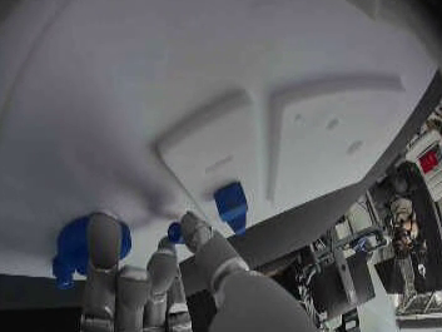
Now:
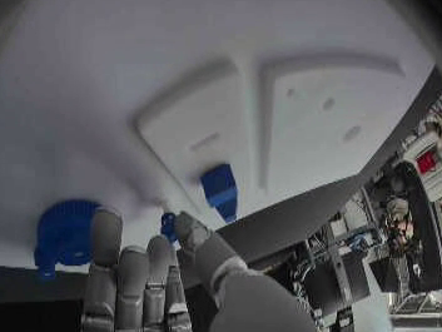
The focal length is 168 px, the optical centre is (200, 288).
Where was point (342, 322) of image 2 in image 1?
[347, 325]
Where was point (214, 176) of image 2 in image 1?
[226, 192]
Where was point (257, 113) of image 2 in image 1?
[267, 136]
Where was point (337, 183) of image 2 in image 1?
[341, 191]
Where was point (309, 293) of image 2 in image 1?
[314, 297]
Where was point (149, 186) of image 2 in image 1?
[165, 202]
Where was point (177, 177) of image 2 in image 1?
[192, 194]
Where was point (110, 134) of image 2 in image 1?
[132, 157]
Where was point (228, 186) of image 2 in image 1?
[238, 201]
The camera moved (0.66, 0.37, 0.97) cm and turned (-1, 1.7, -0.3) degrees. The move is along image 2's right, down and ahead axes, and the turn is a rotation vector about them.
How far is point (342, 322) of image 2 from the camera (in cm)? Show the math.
In image 1: (347, 325)
Lens distortion: too large to triangulate
Depth by eye ~ 235.4 cm
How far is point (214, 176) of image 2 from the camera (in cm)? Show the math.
In image 1: (226, 192)
Lens distortion: too large to triangulate
Depth by eye ~ 10.1 cm
